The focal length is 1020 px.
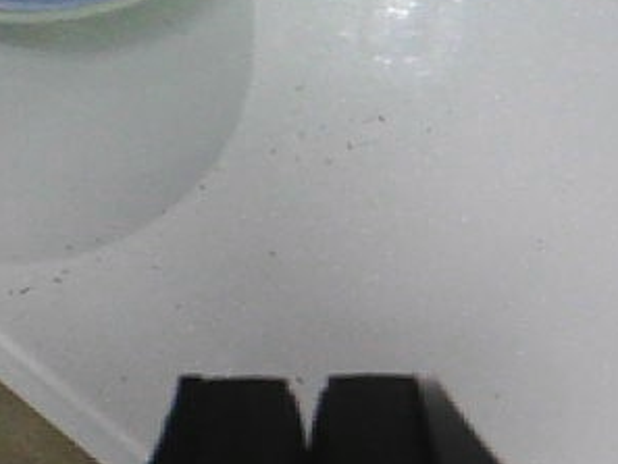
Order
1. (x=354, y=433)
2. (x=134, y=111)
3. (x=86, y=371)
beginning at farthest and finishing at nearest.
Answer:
1. (x=134, y=111)
2. (x=86, y=371)
3. (x=354, y=433)

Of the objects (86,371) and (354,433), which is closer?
(354,433)

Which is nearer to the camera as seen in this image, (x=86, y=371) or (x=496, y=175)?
(x=86, y=371)

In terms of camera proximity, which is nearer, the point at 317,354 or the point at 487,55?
the point at 317,354

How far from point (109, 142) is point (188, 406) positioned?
8.24 inches

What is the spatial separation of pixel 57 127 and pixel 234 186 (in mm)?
56

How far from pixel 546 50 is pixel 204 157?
0.112 m

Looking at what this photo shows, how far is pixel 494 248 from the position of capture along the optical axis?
0.303 metres

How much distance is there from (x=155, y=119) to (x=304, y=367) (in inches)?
3.41

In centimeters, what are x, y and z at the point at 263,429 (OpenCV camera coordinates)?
(-0.5, 1.9, 10.2)

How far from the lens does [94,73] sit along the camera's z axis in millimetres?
310

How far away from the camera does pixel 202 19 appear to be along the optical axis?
317 mm

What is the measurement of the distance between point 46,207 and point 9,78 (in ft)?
0.141

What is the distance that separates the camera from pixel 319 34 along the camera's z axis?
31.8 cm

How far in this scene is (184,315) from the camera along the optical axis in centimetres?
29.3

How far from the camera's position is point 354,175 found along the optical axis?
0.307 metres

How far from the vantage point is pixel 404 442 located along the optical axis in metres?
0.103

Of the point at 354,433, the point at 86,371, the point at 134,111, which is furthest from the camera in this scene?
the point at 134,111

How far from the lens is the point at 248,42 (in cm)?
31.6

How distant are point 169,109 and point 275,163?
36 mm

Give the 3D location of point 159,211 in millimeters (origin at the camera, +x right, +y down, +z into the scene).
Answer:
(-44, -6, 300)

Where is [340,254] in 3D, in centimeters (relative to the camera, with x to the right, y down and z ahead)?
(0.9, 0.7, 30.0)

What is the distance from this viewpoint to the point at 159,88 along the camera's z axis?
310mm
